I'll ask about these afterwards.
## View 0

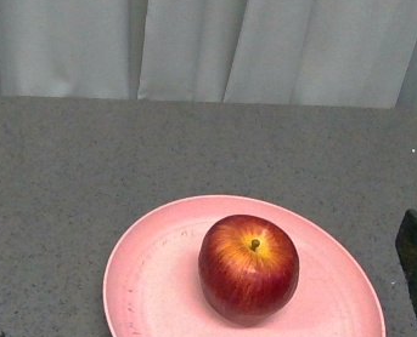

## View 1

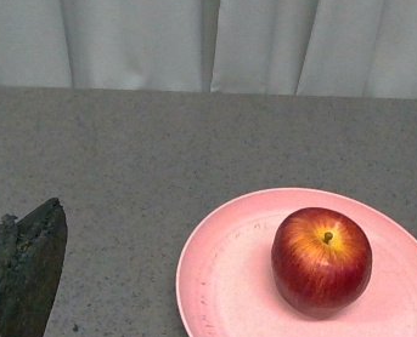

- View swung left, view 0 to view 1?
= yes
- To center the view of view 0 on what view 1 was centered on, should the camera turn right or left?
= left
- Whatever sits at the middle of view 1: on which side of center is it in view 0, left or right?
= left
